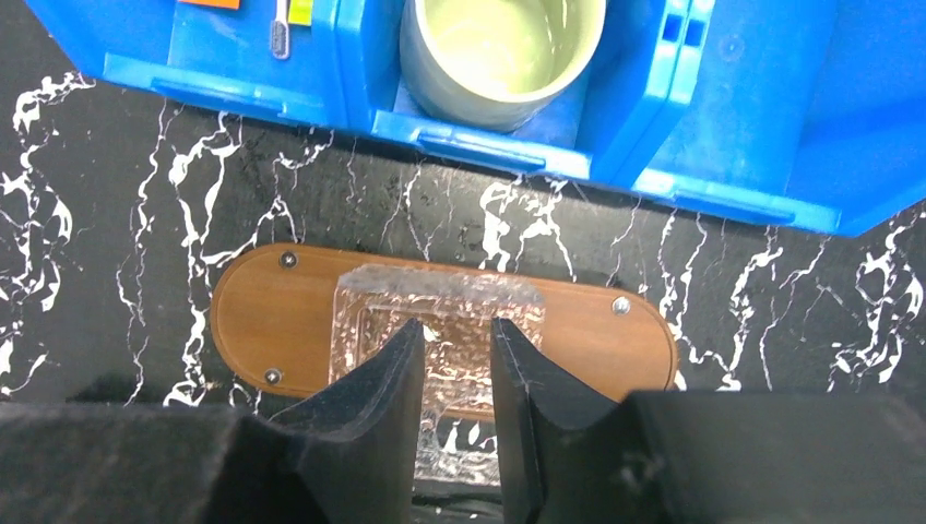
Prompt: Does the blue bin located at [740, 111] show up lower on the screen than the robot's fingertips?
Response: No.

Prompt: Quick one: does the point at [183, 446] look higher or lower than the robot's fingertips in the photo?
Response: Lower.

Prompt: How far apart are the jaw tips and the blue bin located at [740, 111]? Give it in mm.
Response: 291 millimeters.

